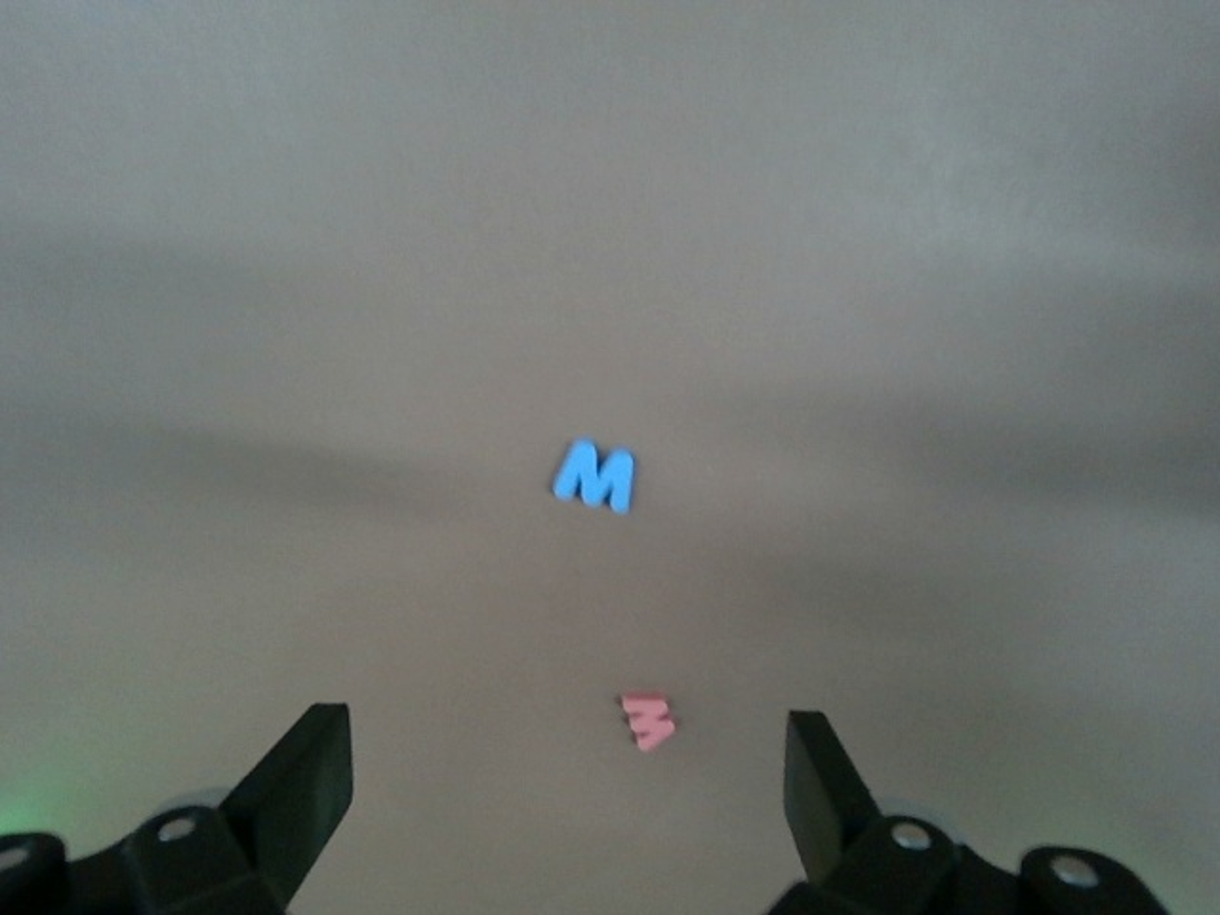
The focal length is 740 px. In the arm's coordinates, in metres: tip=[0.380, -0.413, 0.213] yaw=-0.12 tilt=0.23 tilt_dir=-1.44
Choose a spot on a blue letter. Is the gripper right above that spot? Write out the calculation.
Blue letter: pixel (607, 477)
Spot straight below the gripper: (569, 460)
Gap right in the picture ≈ 0.018 m
Gap up in the picture ≈ -0.010 m
Picture right, in the arm's axes = (cos(yaw), sin(yaw)) = (cos(-0.12), sin(-0.12)) = (0.993, -0.120)
Picture up, in the arm's axes = (-sin(yaw), cos(yaw)) = (0.120, 0.993)
Move = gap right × picture right + gap up × picture up = 0.018 × (0.993, -0.120) + (-0.010) × (0.120, 0.993) = (0.017, -0.012) m
New position = tip + move = (0.380, -0.413) + (0.017, -0.012) = (0.397, -0.425) m
Distance to move = √(0.017² + (-0.012)²) = 0.021 m
Lined up (within 0.02 m)? 0.021 ≥ 0.02, so no
